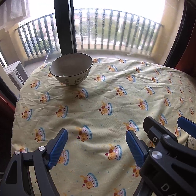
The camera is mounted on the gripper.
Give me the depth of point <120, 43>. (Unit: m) About 1.769 m.
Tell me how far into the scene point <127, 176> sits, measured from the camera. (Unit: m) About 0.143 m.
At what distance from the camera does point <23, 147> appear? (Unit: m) About 0.158 m.
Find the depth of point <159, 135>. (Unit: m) About 0.066 m.
